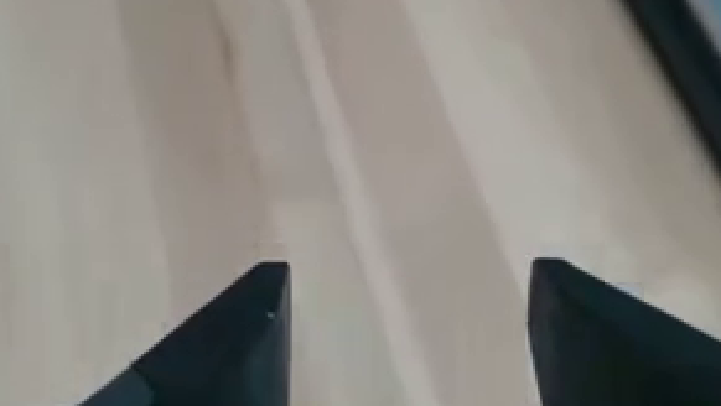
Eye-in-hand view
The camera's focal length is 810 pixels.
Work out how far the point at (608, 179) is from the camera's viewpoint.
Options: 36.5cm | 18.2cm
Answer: 36.5cm
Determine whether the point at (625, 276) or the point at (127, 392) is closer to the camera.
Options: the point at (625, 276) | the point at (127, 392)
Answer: the point at (127, 392)
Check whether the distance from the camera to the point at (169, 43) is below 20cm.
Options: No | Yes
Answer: No
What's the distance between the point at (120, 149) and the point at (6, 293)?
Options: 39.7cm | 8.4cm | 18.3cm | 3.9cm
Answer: 8.4cm
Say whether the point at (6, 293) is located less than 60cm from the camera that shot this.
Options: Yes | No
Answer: Yes
